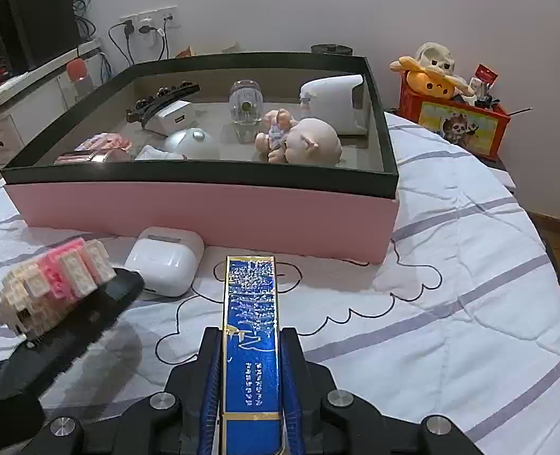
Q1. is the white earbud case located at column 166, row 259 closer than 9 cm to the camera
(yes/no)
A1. No.

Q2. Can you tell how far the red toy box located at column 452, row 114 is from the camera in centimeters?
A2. 82.8

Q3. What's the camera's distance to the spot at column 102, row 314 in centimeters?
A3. 10.8

